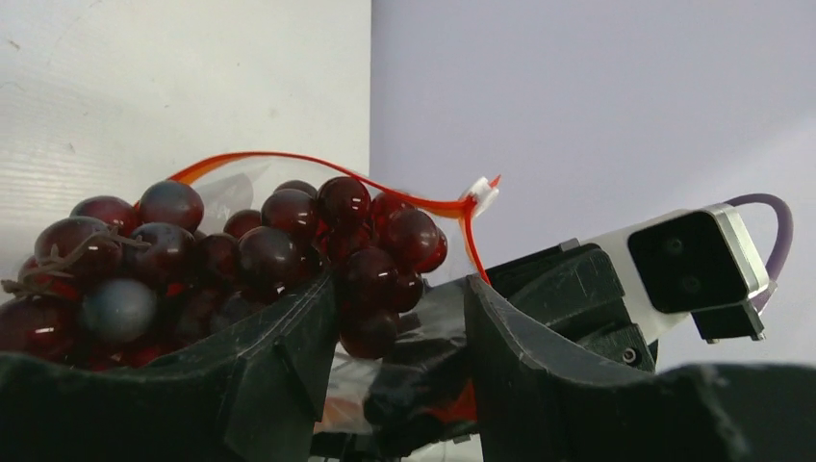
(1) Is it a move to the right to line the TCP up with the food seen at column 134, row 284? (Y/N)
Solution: N
